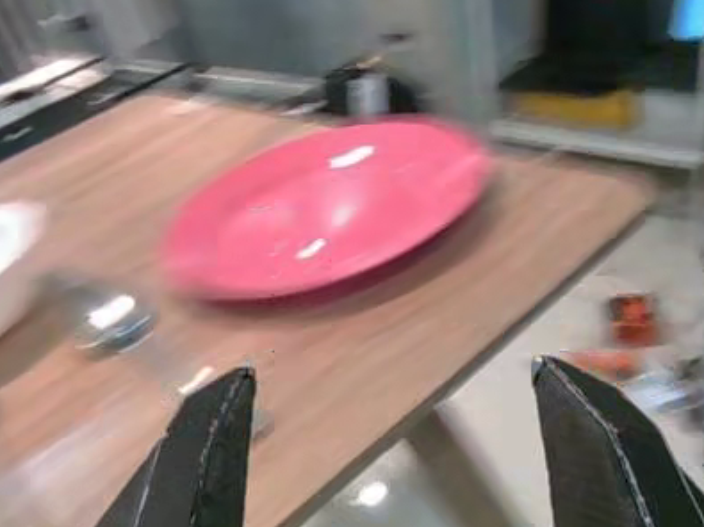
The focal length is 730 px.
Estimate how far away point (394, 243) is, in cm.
39.7
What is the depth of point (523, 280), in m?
0.353
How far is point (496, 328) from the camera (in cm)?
33.0
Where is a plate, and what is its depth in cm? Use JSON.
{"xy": [323, 202], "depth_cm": 47.5}
